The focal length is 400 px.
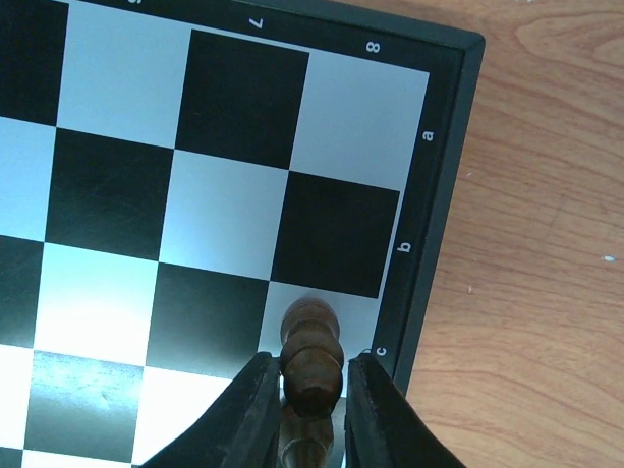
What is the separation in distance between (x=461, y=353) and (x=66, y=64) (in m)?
0.149

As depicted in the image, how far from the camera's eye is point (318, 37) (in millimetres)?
106

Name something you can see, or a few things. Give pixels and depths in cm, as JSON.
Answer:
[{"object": "board", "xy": [232, 93], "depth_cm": 10.7}]

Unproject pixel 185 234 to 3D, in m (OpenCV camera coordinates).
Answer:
(-0.035, 0.000, 0.111)

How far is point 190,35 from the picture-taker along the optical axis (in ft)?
0.342

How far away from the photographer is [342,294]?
115mm

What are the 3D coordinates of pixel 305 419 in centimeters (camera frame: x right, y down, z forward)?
(-0.1, 4.0, 8.6)

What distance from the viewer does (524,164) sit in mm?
129

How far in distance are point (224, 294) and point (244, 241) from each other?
16 mm

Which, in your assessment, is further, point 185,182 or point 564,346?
point 564,346

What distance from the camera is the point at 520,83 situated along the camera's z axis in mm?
125

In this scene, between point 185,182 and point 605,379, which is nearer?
point 185,182

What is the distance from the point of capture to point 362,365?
8.0 centimetres

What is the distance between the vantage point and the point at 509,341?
137mm

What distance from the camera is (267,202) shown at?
0.111 metres

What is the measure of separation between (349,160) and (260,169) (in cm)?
2.5

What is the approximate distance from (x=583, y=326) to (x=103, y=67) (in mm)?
172

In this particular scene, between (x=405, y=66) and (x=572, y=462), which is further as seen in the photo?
(x=572, y=462)
